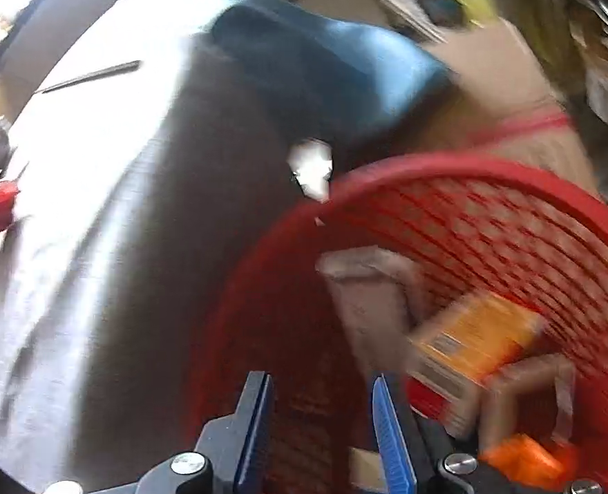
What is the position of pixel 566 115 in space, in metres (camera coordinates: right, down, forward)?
(0.224, -0.118, 0.305)

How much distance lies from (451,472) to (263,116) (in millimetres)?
230

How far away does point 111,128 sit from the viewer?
1.045ft

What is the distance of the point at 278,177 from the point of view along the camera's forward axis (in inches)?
10.32

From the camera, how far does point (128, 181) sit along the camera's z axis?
0.773 feet

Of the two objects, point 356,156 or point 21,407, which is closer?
point 21,407

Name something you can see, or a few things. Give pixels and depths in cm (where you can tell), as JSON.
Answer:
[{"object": "blue cloth", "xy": [331, 61], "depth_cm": 37.7}, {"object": "red mesh basket", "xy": [449, 172]}, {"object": "orange box", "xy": [477, 338], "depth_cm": 21.1}, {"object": "white scrap", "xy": [311, 172]}]

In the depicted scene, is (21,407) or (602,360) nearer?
(602,360)

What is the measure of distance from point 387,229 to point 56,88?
0.640 metres

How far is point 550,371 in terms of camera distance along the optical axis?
16.8cm

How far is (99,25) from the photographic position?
615 mm

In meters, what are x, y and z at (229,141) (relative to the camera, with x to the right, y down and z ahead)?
(-0.043, -0.061, 0.240)

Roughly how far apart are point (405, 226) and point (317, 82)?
185 mm

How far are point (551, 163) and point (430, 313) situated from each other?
0.175m

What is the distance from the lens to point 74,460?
0.184m

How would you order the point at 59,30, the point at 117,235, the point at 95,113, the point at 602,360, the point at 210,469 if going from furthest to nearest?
the point at 59,30
the point at 95,113
the point at 117,235
the point at 602,360
the point at 210,469

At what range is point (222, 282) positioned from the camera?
23.6 centimetres

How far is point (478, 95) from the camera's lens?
352 mm
